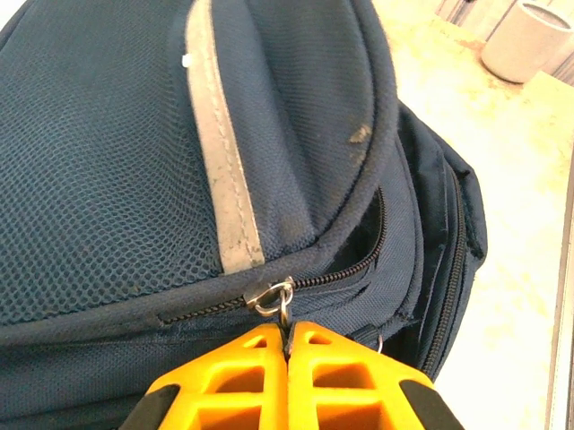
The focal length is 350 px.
- the student bag at column 108, row 179 depth: 0.099 m
- the grey cup at column 529, row 40 depth: 0.414 m
- the surface at column 83, row 411 depth: 0.100 m
- the surface at column 168, row 184 depth: 0.097 m
- the surface at column 496, row 227 depth: 0.278 m
- the surface at column 178, row 265 depth: 0.086 m
